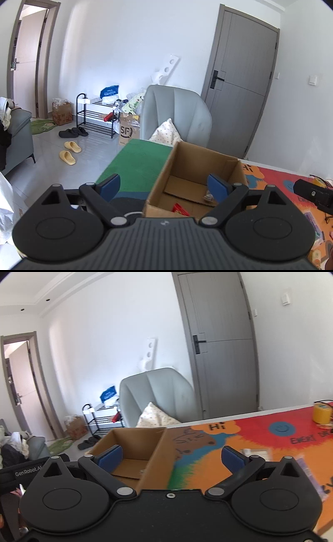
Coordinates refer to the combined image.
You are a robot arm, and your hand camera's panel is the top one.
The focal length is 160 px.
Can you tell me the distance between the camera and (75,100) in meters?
2.120

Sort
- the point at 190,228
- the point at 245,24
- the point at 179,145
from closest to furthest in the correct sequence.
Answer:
the point at 190,228
the point at 179,145
the point at 245,24

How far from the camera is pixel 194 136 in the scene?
0.983 m

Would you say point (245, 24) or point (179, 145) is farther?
point (245, 24)

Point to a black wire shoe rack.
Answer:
[93, 116]

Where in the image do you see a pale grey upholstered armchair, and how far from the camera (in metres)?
(177,112), 0.948 metres

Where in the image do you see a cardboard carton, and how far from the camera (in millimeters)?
[62, 113], 1988 millimeters

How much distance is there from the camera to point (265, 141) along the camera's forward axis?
1559 mm

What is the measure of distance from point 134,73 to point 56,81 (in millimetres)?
1423

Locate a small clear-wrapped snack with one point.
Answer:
(208,196)

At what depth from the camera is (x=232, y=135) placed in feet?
6.466

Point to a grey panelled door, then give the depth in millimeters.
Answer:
(244, 83), 1675 millimeters

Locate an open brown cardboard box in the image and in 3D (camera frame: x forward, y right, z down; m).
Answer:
[199, 158], at (0.351, 0.081, 0.044)

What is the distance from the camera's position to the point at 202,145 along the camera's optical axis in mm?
982

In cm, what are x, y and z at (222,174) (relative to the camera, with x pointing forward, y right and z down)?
(34.9, 13.9, 8.5)

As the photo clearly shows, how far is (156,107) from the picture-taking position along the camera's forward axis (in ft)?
2.800

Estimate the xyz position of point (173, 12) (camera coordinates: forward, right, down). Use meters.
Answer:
(1.448, 0.104, -1.573)

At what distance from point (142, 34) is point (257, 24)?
1513mm

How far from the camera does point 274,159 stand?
1308 mm

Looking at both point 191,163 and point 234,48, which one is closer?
point 191,163

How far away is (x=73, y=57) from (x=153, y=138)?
2.099m

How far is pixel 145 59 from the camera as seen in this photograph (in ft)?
5.730

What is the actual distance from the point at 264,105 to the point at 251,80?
1.193 ft
